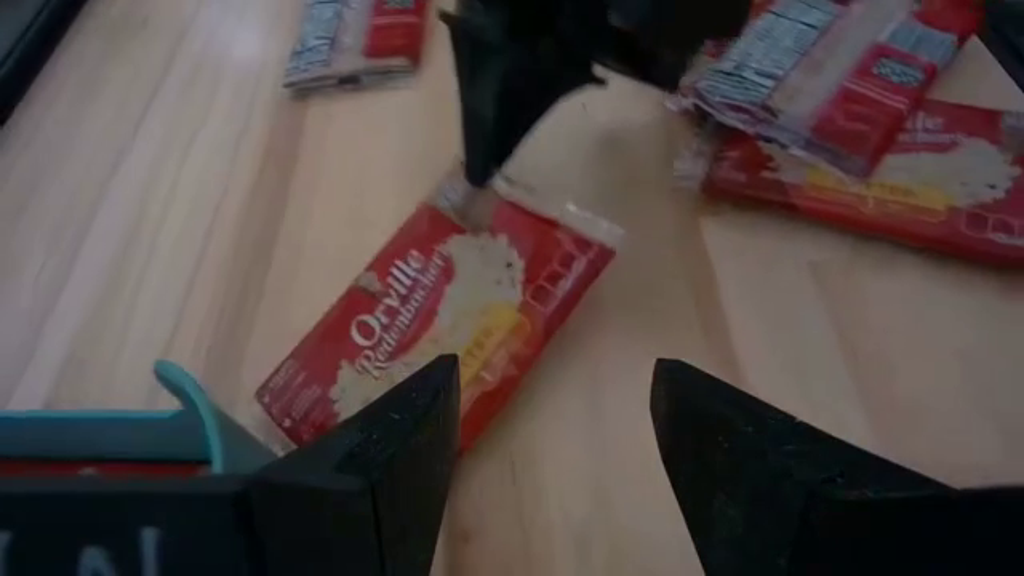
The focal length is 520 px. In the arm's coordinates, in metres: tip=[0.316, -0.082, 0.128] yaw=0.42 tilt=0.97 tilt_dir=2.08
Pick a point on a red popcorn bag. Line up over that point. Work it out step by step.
Red popcorn bag: pixel (940, 199)
Spot straight below the gripper: (581, 517)
Offset right in the picture ≈ 0.185 m
Offset up in the picture ≈ 0.135 m
Picture right, in the arm's axes = (cos(yaw), sin(yaw)) = (cos(0.42), sin(0.42)) = (0.913, 0.408)
Picture up, in the arm's axes = (-sin(yaw), cos(yaw)) = (-0.408, 0.913)
Move = offset right × picture right + offset up × picture up = 0.185 × (0.913, 0.408) + 0.135 × (-0.408, 0.913) = (0.114, 0.199) m
Target = tip + move = (0.316, -0.082) + (0.114, 0.199) = (0.430, 0.117) m
Distance to move = √(0.114² + 0.199²) = 0.229 m
Lined up already (within 0.02 m)? 0.229 ≥ 0.02, so no
